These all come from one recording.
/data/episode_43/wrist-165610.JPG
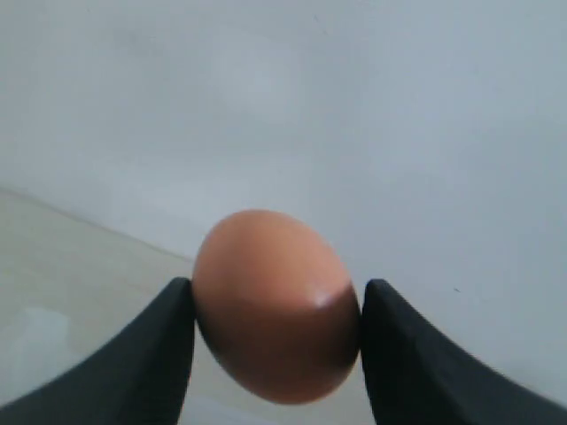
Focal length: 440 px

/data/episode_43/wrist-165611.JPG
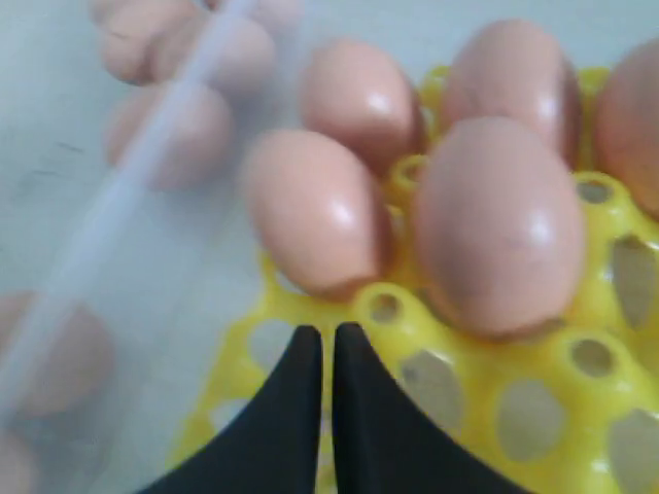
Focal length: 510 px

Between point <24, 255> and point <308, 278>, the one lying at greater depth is point <24, 255>.
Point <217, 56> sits 206 millimetres from the camera.
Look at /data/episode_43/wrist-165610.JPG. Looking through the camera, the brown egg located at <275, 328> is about 95 millimetres away.
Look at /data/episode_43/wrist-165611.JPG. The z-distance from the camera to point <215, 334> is 205 millimetres.
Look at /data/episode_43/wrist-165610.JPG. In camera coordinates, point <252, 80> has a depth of 346 millimetres.
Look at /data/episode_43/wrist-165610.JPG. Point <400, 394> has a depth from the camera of 88 millimetres.
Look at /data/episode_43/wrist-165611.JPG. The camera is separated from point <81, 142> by 294 millimetres.
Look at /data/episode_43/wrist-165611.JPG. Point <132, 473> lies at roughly 180 millimetres from the camera.
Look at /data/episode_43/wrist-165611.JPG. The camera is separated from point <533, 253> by 119 millimetres.
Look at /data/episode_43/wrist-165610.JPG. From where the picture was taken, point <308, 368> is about 98 millimetres away.
